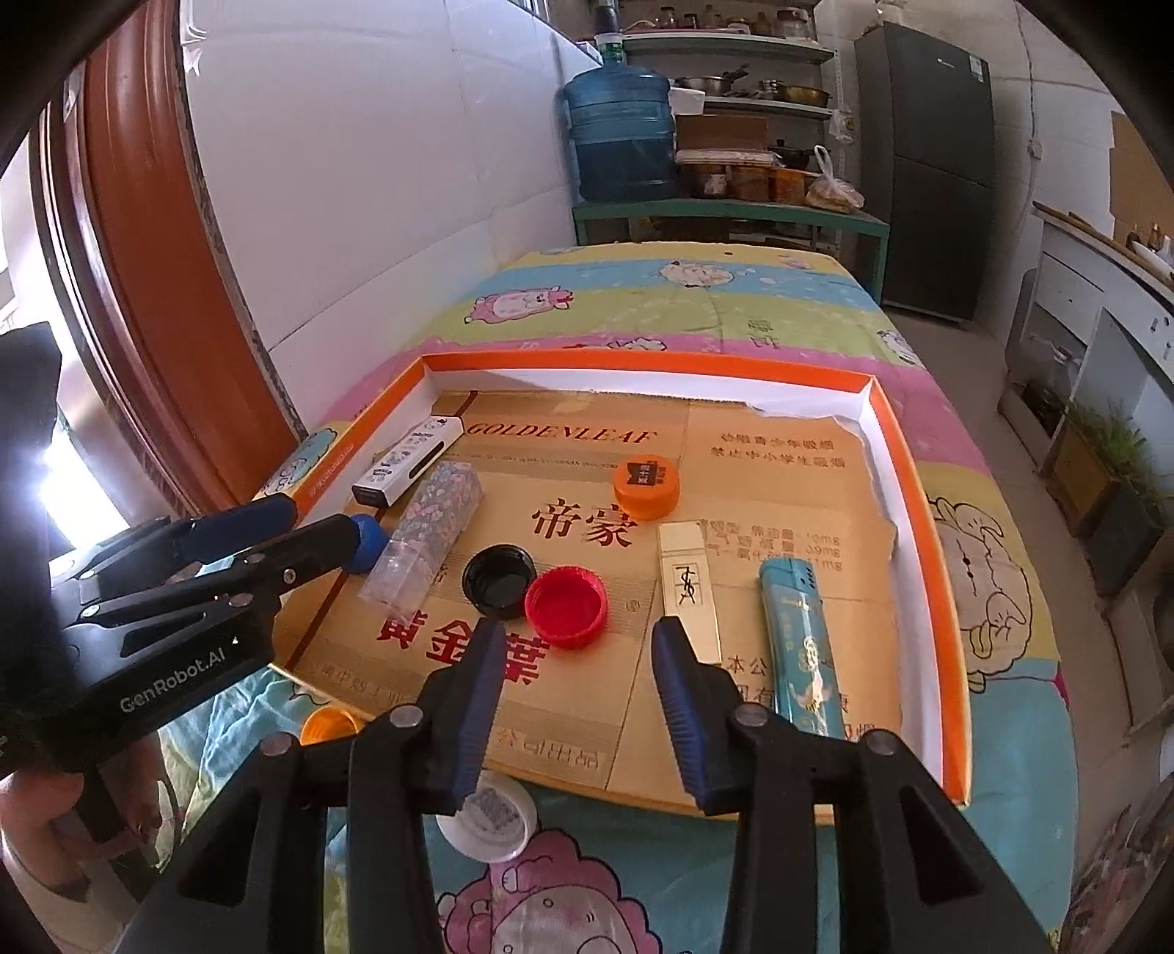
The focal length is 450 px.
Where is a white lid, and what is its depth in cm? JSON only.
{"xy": [489, 815], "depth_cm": 11.9}
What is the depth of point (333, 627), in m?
0.182
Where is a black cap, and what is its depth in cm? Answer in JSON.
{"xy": [500, 578], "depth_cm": 18.9}
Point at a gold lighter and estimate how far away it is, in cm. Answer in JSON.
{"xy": [688, 588], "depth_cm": 15.4}
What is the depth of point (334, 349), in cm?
34.3
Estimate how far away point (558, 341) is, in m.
0.354
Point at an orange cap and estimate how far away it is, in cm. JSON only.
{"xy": [646, 486], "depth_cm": 19.4}
